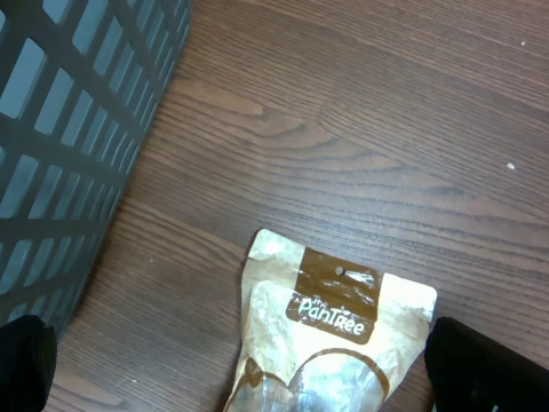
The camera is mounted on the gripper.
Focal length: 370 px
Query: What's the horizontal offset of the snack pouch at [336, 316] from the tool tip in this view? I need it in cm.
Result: Around 9 cm to the right.
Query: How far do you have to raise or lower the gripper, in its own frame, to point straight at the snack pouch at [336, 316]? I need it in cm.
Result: The up/down offset of the snack pouch at [336, 316] from the tool axis, in the end effector's frame, is 14 cm down.
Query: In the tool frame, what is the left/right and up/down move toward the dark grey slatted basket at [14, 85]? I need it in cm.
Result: It's 7 cm to the left and 5 cm up.
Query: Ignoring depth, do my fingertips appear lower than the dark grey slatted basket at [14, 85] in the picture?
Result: Yes.
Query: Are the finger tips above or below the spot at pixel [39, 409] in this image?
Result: In the image, the finger tips are above the spot at pixel [39, 409].
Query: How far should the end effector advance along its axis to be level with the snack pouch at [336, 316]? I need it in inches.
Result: 6 in along the approach axis.
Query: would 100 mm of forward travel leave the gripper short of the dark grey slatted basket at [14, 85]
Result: no
